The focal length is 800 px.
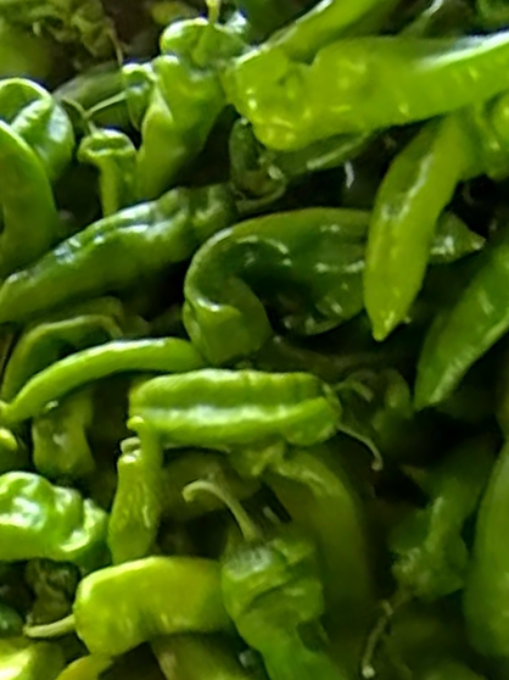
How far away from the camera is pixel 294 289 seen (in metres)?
0.513

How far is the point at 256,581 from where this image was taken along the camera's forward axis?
1.392 feet

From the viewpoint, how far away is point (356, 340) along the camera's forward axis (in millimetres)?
540

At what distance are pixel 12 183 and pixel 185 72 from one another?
142 mm

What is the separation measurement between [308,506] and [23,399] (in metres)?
0.189

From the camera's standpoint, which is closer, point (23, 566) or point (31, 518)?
point (31, 518)

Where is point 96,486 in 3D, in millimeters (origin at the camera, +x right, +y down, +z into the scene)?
(-100, 93, 503)

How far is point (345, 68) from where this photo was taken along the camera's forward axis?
0.443m

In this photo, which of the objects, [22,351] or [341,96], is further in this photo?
[22,351]

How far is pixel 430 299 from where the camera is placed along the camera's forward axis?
53.3 cm

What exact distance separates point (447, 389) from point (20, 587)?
1.068ft

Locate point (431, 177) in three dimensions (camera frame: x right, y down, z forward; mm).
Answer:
(95, -87, 429)

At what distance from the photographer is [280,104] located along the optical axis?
439 millimetres

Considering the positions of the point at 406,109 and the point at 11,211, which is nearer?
the point at 406,109

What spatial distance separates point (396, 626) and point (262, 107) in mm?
305

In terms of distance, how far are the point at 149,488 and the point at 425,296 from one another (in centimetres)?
22.3

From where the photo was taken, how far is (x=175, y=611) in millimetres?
438

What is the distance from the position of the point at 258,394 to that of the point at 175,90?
182 millimetres

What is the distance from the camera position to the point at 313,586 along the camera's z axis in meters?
0.430

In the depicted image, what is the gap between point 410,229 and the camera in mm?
422

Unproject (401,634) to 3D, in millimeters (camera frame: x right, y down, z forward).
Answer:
(85, 170, 463)
